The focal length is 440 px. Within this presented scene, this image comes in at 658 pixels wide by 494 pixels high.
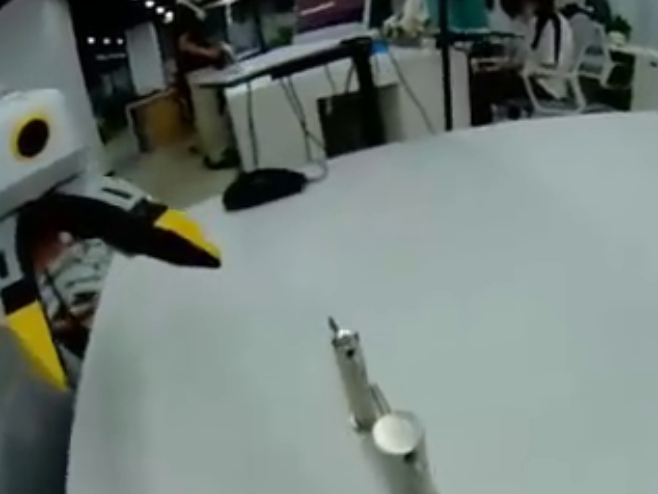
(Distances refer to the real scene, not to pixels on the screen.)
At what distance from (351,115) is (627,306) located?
2524 mm

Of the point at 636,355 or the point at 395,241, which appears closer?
the point at 636,355

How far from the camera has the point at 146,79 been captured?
4.89 meters

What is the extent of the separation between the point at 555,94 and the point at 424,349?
2.33 meters

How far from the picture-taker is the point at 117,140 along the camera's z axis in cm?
496.6

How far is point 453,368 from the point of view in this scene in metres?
0.25

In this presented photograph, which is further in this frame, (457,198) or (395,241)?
(457,198)

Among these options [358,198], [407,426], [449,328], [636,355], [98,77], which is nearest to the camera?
[407,426]

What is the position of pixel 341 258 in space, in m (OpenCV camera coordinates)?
(0.011, 0.010, 0.401)

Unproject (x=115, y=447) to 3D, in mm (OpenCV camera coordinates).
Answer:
(-157, 126, 260)

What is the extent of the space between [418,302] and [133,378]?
233mm

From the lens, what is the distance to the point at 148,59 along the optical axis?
477.0cm

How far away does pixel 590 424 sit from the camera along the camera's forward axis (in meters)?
0.19

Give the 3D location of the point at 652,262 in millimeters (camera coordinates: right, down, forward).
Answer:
(273, -1, 305)

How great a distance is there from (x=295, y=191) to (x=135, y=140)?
5286 mm

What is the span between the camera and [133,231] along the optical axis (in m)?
0.24

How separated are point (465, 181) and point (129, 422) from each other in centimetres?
43.1

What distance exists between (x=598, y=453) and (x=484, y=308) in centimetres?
13.8

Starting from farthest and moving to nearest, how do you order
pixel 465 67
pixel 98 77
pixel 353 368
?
pixel 98 77 → pixel 465 67 → pixel 353 368

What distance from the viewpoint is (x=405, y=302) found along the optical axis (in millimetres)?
323

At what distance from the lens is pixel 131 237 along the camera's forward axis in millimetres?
247

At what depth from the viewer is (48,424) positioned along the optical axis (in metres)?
0.29

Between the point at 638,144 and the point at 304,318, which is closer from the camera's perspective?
the point at 304,318
